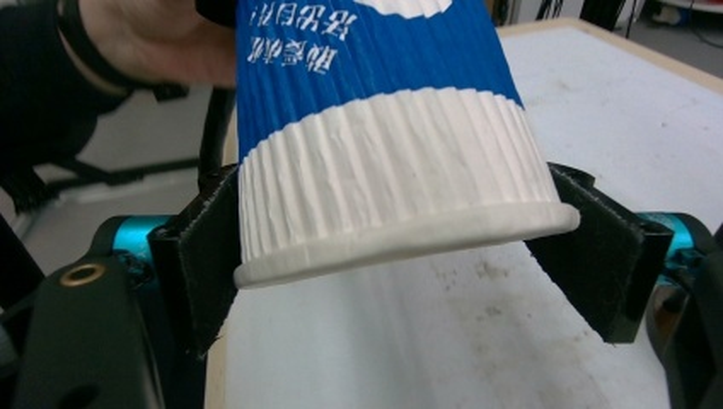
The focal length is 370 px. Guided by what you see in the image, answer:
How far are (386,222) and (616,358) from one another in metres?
0.208

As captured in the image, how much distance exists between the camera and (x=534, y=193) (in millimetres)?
70

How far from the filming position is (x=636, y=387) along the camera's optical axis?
0.614 ft

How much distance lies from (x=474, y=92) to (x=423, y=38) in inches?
0.57

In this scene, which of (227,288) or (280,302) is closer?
(227,288)

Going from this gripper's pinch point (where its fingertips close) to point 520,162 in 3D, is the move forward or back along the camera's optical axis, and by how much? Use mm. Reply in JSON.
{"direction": "back", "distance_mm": 42}

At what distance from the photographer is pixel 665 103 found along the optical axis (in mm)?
383

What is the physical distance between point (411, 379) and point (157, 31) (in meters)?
0.231

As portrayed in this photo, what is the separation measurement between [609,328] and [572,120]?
1.153ft

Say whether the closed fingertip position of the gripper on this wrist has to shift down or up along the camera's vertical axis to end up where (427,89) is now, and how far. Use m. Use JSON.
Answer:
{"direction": "up", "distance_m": 0.027}

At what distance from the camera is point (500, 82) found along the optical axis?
0.076m

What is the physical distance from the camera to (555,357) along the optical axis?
0.663 feet

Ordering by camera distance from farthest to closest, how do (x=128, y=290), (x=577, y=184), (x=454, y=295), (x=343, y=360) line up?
(x=454, y=295)
(x=343, y=360)
(x=577, y=184)
(x=128, y=290)

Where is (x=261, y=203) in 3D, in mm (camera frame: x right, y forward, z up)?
(-19, 72, 0)

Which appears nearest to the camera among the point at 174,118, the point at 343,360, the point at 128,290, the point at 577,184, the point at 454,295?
the point at 128,290

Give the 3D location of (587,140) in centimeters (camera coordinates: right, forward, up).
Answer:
(21.3, 34.7, 5.9)

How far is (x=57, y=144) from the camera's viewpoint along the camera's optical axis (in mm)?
318

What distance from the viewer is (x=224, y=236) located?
0.086 m

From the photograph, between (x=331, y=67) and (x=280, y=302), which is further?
(x=280, y=302)

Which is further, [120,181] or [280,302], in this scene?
[120,181]

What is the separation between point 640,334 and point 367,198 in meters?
0.225

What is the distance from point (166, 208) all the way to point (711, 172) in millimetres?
1576

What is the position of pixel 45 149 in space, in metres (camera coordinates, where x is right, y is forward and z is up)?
(-0.277, 0.322, 0.048)

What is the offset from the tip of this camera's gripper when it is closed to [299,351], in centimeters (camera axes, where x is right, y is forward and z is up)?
(-4.5, 10.6, -8.1)

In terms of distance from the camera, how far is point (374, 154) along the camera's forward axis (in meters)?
0.064

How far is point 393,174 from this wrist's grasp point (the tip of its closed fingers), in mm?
51

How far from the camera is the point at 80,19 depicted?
21.5 centimetres
